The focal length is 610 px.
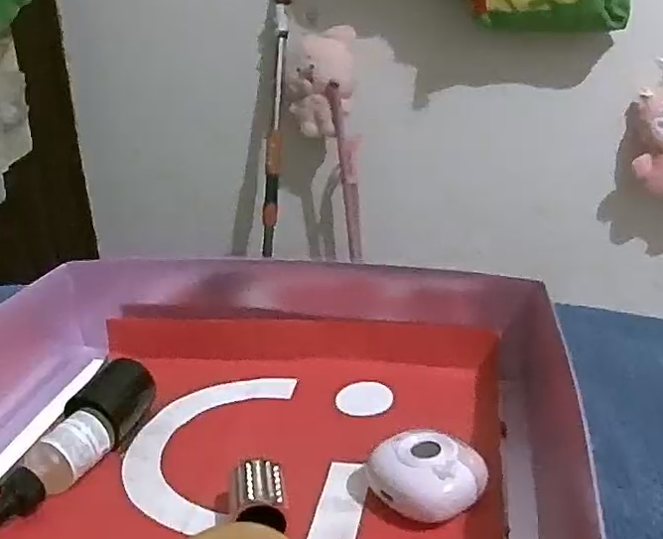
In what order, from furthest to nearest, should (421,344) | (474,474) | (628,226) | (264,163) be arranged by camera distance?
1. (264,163)
2. (628,226)
3. (421,344)
4. (474,474)

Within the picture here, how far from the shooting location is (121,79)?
146.7cm

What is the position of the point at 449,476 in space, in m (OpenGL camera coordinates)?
(0.050, -0.082, -0.237)

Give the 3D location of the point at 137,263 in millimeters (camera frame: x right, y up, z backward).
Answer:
(-126, 7, -388)

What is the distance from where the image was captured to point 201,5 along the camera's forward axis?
135.4 cm

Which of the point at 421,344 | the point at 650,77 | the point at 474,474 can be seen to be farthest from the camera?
the point at 650,77

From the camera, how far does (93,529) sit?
241mm

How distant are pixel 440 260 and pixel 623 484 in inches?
46.67

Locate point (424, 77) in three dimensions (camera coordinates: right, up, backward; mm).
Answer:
(211, 435, -1304)

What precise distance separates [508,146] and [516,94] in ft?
0.395

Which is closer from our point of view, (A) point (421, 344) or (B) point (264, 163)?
(A) point (421, 344)

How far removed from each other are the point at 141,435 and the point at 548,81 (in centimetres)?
120.8

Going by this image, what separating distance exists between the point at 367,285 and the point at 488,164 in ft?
3.479

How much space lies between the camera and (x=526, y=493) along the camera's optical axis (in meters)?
0.261

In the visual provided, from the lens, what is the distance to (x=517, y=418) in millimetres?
314

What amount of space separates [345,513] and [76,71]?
5.067 ft

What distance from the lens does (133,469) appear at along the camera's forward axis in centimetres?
28.5

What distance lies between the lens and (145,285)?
0.391 meters

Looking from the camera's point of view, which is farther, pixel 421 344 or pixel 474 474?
pixel 421 344

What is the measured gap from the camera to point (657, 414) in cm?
33.2

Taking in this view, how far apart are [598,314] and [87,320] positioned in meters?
0.398

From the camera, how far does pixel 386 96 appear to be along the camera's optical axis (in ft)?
4.392

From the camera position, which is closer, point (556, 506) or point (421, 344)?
point (556, 506)
